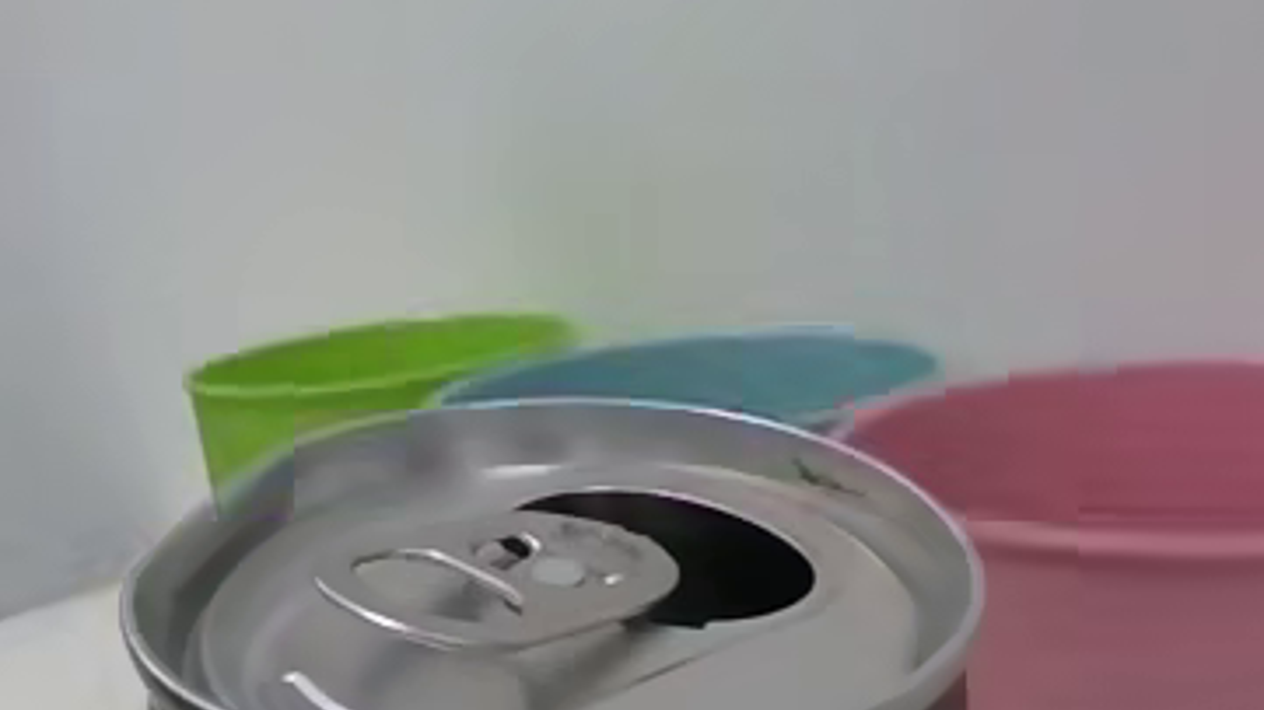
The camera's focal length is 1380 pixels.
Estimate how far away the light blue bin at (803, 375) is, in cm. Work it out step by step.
Real span ≈ 15.7 cm
Edges: (474, 377), (940, 377)
Apparent span = 940 − 474 = 466 px
Depth = focal length × real span / apparent span = 1380 × 15.7 / 466 = 46.5 cm
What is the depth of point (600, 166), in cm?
57.5
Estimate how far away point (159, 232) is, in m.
0.880
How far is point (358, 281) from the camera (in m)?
0.728
